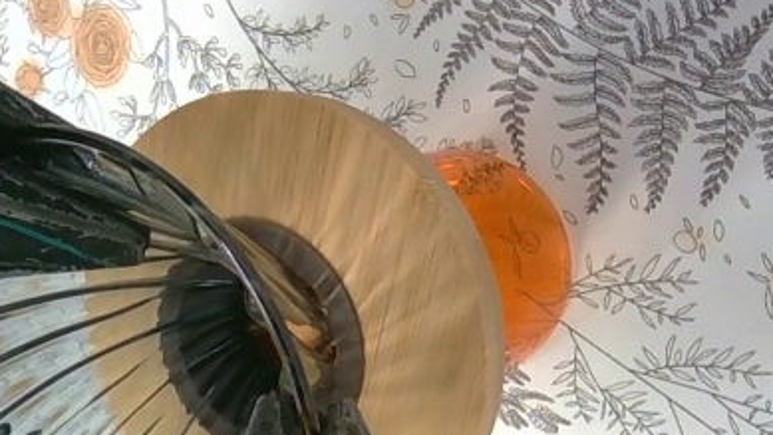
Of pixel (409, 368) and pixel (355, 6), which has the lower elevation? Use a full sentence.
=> Of pixel (409, 368) and pixel (355, 6), pixel (355, 6) is lower.
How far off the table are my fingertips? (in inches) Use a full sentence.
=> The fingertips are 7 in off the table.
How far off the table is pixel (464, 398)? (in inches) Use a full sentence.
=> Measured up from the table, pixel (464, 398) is at 6 in.
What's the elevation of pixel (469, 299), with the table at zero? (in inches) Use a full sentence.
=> Pixel (469, 299) is 5 in above the table.
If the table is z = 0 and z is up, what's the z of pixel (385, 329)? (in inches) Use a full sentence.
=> Measured up from the table, pixel (385, 329) is at 6 in.
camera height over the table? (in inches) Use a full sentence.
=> The camera is 12 in above the table.
